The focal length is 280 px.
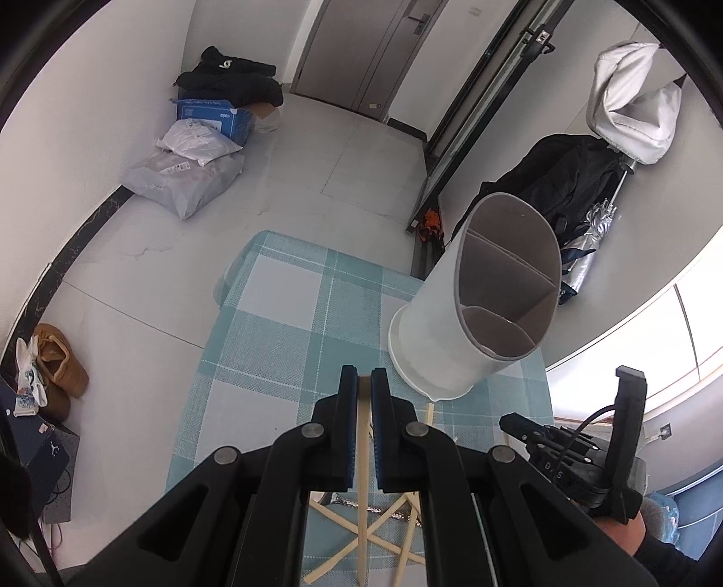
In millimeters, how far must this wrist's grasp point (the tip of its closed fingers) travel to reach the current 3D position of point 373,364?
144

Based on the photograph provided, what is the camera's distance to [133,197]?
0.729 meters

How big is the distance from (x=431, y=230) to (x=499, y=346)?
0.980 m

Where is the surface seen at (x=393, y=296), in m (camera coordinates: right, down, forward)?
(0.039, -0.014, 0.333)

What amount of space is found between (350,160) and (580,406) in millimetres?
1492

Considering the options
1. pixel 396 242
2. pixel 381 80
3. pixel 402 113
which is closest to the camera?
pixel 396 242

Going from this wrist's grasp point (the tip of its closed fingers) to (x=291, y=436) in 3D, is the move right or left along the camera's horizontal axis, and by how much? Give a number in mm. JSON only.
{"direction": "left", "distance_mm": 20}

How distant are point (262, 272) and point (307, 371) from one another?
115 millimetres

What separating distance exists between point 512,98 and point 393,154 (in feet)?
3.278

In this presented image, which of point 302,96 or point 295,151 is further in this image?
point 302,96

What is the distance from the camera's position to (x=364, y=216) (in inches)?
44.23

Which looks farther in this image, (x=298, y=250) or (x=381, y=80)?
(x=381, y=80)

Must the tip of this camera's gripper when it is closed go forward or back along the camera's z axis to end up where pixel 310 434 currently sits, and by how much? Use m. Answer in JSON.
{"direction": "back", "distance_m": 0.054}

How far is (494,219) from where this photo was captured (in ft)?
0.672

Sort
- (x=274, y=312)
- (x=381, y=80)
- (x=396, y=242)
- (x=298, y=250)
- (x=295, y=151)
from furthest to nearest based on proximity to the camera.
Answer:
(x=381, y=80)
(x=295, y=151)
(x=396, y=242)
(x=298, y=250)
(x=274, y=312)

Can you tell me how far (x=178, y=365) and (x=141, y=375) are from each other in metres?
0.107

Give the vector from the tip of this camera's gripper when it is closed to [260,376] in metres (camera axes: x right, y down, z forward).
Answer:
(-0.085, 0.023, 0.091)

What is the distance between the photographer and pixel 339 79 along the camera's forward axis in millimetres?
1726

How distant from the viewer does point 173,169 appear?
710 millimetres

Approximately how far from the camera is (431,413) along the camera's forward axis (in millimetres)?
243

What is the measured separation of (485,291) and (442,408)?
0.427 ft

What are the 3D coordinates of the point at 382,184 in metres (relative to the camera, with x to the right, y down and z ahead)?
(0.115, -0.644, 1.345)

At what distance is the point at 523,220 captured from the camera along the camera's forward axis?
0.684 feet

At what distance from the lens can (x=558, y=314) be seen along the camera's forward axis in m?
0.459

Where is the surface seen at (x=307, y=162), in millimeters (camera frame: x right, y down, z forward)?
(-263, -712, 1213)

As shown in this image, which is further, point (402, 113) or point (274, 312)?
point (402, 113)

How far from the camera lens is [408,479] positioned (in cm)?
6.6
